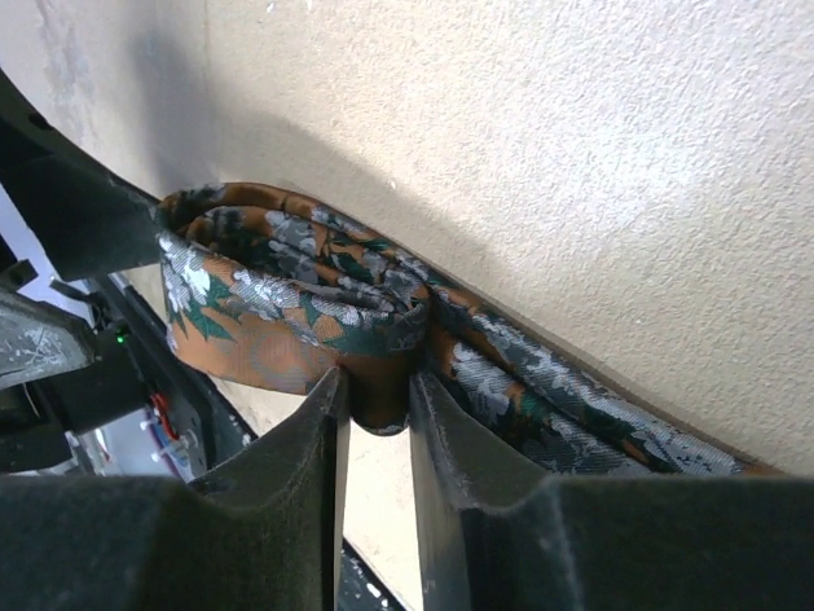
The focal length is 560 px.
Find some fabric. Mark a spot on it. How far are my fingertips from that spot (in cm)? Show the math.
Where the fingertips would meet: at (379, 377), depth ≈ 15.0 cm
Fabric: at (300, 297), depth ≈ 13.7 cm
Ahead = object depth - fingertip depth = 13.7 - 15.0 = -1.3 cm
Right of the fingertips ≈ -1.9 cm
Down from the fingertips ≈ -2.1 cm
Straight-line distance = √(ahead² + right² + down²) = √((-1.3)² + (-1.9)² + (-2.1)²) = 3.1 cm
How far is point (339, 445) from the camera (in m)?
0.126
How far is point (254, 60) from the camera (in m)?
0.173
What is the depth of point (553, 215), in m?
0.112
